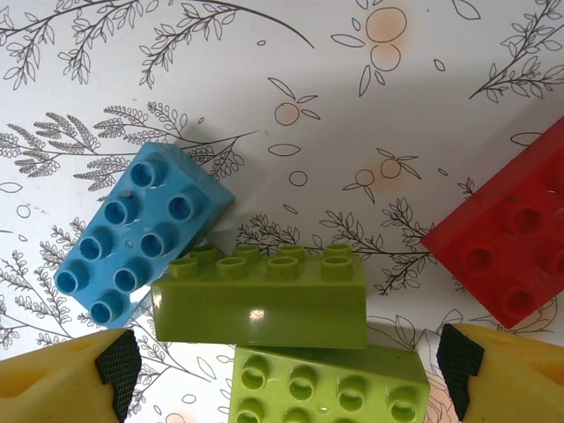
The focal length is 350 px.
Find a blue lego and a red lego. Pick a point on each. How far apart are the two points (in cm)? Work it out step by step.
Blue lego: at (141, 233), depth ~ 11.6 cm
Red lego: at (507, 256), depth ~ 9.7 cm
Difference in the image plane ~ 11.2 cm
Depth difference = 11.6 - 9.7 = 1.9 cm
Total distance = sqrt(difference in the image plane**2 + depth difference**2) = sqrt(11.2**2 + 1.9**2) = 11.4 cm
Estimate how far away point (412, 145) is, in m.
0.115
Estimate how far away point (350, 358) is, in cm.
11.7
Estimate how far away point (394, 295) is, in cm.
12.3
